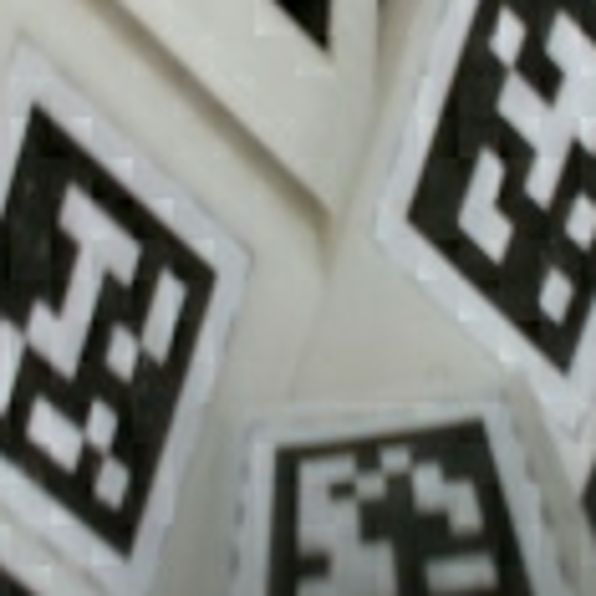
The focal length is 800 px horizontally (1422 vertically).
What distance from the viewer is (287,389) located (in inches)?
3.65

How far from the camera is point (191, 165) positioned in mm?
90

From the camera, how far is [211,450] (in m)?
0.093

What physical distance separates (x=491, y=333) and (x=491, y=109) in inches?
0.57

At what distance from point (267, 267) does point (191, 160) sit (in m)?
0.011

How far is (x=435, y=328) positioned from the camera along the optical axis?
0.300ft

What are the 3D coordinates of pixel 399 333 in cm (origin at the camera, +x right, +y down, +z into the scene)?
(1.2, 0.2, 9.2)

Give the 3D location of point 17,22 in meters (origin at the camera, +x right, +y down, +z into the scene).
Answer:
(-0.029, -0.016, 0.087)

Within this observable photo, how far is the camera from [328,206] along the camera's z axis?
0.306ft

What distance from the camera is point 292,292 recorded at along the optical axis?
9.1cm

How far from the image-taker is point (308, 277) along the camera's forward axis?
91 mm

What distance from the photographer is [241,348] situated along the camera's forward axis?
9.2cm

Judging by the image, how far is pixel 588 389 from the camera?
3.63 inches

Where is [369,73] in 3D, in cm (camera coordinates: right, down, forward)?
(0.8, -1.5, 9.4)
